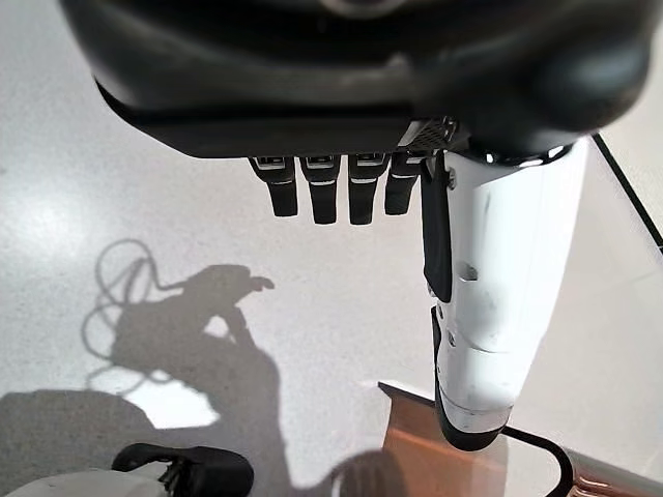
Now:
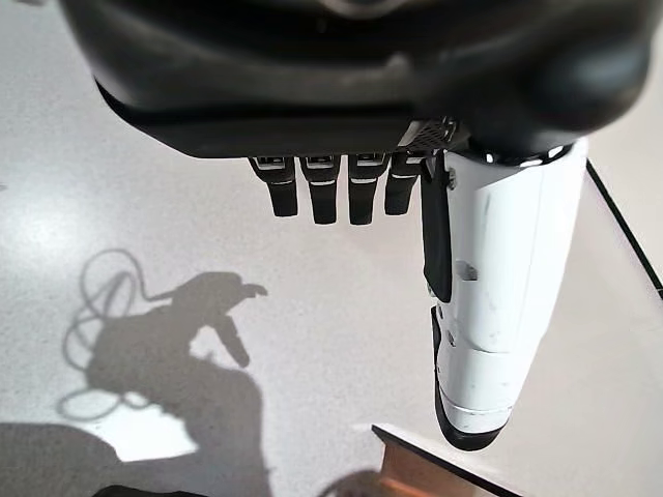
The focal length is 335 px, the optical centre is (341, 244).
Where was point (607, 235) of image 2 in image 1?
[608, 192]
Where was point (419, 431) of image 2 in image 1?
[424, 385]
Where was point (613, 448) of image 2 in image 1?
[614, 396]
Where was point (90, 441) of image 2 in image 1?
[111, 405]
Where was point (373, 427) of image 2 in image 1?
[379, 383]
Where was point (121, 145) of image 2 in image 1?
[115, 123]
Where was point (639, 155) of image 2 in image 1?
[640, 110]
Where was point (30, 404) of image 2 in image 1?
[53, 374]
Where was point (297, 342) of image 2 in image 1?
[303, 307]
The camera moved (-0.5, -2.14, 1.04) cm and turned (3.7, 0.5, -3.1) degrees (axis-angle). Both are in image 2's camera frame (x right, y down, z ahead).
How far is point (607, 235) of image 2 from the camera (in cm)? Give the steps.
In image 1: (608, 192)
Lens distortion: small
With the camera's turn undone = (608, 192) rotated by (-3.7, -0.5, 3.1) degrees = (603, 228)
Disparity in y = 228 - 235 = -7 px, too small to triangulate
Depth ≈ 115.6 cm
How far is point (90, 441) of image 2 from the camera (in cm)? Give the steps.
In image 1: (111, 405)
Lens distortion: small
With the camera's turn undone = (111, 405) rotated by (-3.7, -0.5, 3.1) degrees = (90, 420)
Disparity in y = 420 - 441 = -21 px
Pixels from centre = 420 - 244 = 176 px
Depth = (focal length × move down - pixels from centre × move ahead) / disparity = (335 × (-2.14) - 176 × 1.04) / (-21) = (-716.9 - 183.04) / (-21) = -899.94 / (-21) = 42.9 cm
